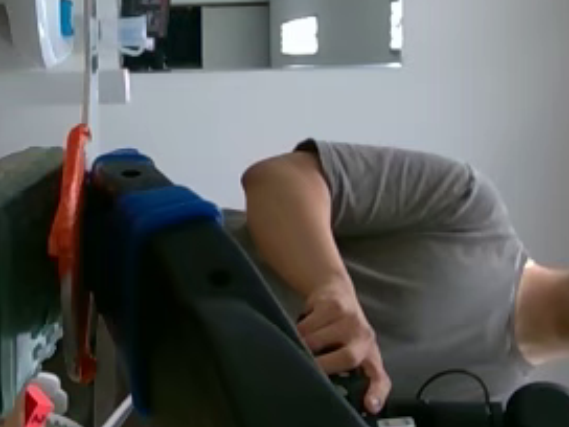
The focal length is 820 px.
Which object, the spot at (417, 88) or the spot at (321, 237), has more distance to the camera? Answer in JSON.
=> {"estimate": "spot at (417, 88)"}
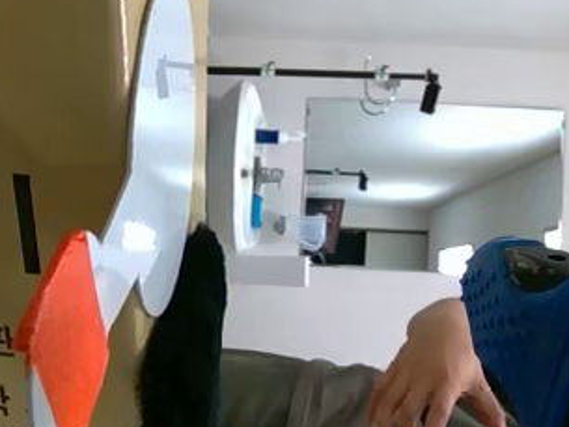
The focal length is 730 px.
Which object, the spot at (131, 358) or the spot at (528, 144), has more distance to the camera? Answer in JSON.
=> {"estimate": "spot at (528, 144)"}
